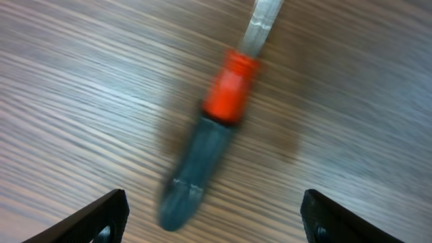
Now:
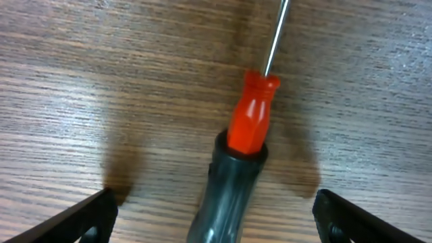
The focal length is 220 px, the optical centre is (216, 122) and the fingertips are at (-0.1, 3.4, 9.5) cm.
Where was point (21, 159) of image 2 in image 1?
[37, 86]
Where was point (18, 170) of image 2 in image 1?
[33, 95]
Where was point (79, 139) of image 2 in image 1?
[87, 79]
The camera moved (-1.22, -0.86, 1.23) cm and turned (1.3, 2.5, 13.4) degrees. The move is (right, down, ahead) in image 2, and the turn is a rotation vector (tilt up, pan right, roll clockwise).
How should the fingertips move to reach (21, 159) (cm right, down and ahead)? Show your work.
Match in image 1: (37, 86)
Lens distortion: small
Without the rotation = (37, 86) rotated by (-1.3, -2.5, -13.4) degrees = (18, 135)
Shift in y = 135 - 159 = -24 px
Pixels from centre = 135 - 122 = 13 px
Depth = (focal length × move down - pixels from centre × move ahead) / shift = (220 × (-0.86) - 13 × 1.23) / (-24) = (-189.2 - 15.99) / (-24) = -205.19 / (-24) = 8.5 cm
Right of the camera = (x - centre x) × depth / focal length = (21 - 216) × 8.5 / 220 = -7.5 cm
Down from the camera = (y - centre y) × depth / focal length = (159 - 122) × 8.5 / 220 = 1.4 cm
From the fingertips = (right, down, depth) - fingertips = (-7.5, 1.4, 8.5) - (-0.1, 3.4, 9.5) = (-7.4, -2.0, -1.0) cm
Is that point where the fingertips would close? no
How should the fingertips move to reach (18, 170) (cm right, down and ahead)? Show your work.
Match in image 1: (33, 95)
Lens distortion: small
Without the rotation = (33, 95) rotated by (-1.3, -2.5, -13.4) degrees = (15, 145)
Shift in y = 145 - 170 = -25 px
Pixels from centre = 145 - 122 = 23 px
Depth = (focal length × move down - pixels from centre × move ahead) / shift = (220 × (-0.86) - 23 × 1.23) / (-25) = (-189.2 - 28.29) / (-25) = -217.49 / (-25) = 8.7 cm
Right of the camera = (x - centre x) × depth / focal length = (18 - 216) × 8.7 / 220 = -7.8 cm
Down from the camera = (y - centre y) × depth / focal length = (170 - 122) × 8.7 / 220 = 1.9 cm
From the fingertips = (right, down, depth) - fingertips = (-7.8, 1.9, 8.7) - (-0.1, 3.4, 9.5) = (-7.7, -1.5, -0.8) cm
Is that point where the fingertips would close? no
